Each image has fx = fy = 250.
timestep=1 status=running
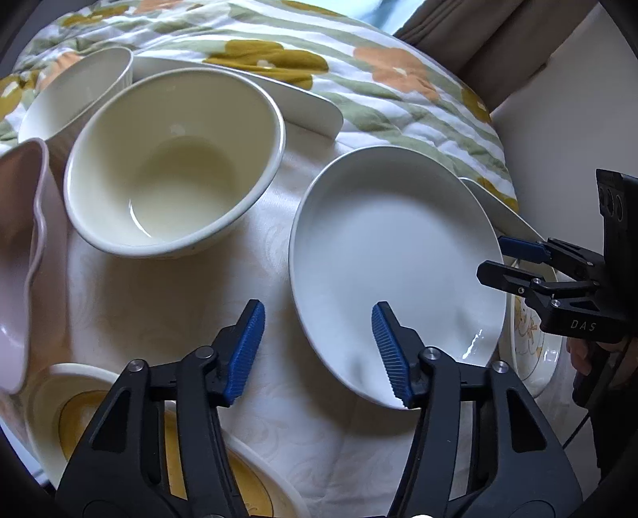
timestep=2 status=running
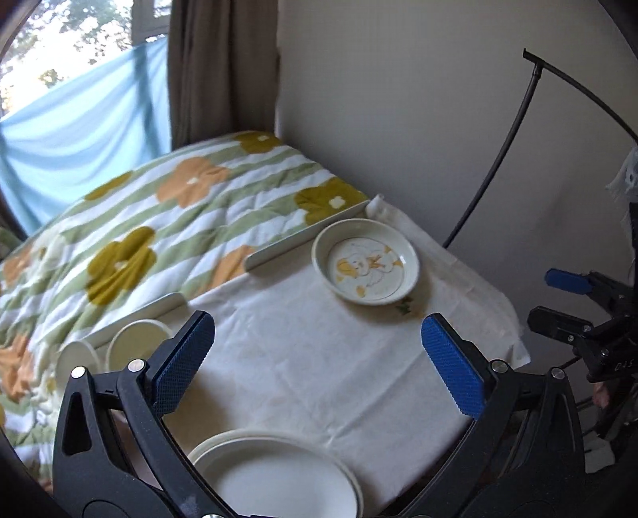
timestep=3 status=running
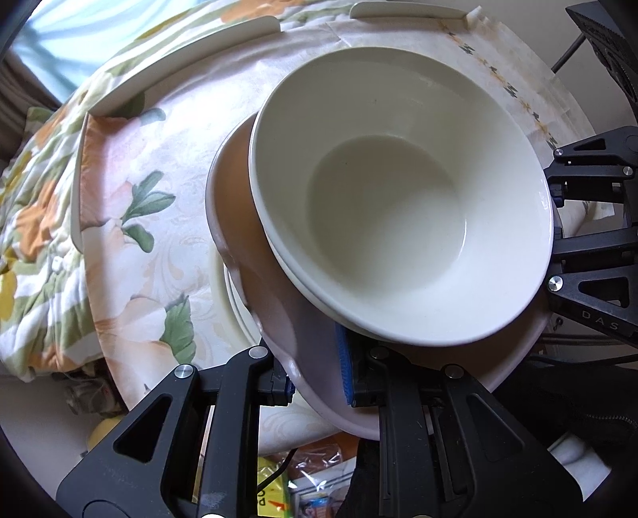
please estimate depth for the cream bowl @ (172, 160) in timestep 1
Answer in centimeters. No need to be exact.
~13 centimeters
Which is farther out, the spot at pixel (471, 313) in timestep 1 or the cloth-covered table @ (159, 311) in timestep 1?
the spot at pixel (471, 313) in timestep 1
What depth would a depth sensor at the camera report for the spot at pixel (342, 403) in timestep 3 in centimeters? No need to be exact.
~7 centimeters
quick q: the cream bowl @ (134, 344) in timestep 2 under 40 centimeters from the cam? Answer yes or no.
yes
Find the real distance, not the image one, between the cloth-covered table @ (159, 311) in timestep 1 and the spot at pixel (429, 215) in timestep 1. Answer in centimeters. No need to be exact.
~20 centimeters
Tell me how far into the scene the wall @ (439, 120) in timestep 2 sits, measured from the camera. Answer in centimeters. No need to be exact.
~60 centimeters
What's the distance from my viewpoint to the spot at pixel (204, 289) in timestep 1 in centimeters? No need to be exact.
~12 centimeters
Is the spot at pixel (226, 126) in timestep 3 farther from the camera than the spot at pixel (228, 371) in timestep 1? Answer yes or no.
yes
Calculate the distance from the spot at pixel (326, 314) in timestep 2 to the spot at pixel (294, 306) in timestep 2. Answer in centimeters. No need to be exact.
~5 centimeters
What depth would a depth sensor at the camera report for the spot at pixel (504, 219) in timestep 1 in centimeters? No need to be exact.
~19 centimeters
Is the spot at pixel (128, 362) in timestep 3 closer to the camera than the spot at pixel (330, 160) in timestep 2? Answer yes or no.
yes
